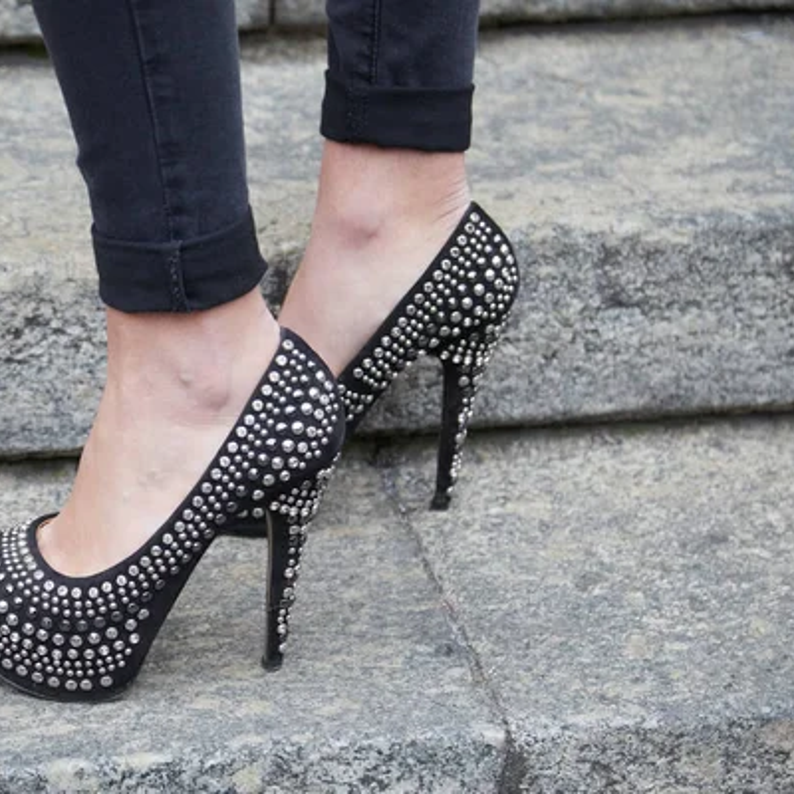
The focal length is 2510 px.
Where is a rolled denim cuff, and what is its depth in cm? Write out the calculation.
Location: (179, 270)
Opposite edges: (100, 280), (264, 261)
Apparent size = √((264 - 100)² + (280 - 261)²) = 165 px
Physical size ≈ 8.1 cm
Distance = focal length · physical size / apparent size = 2510 · 8.1 / 165 = 123.2 cm
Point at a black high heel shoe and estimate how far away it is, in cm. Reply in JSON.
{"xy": [147, 584], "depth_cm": 129.5}
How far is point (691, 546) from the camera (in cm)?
146.9
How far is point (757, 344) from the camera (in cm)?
157.7
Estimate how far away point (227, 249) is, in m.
1.22
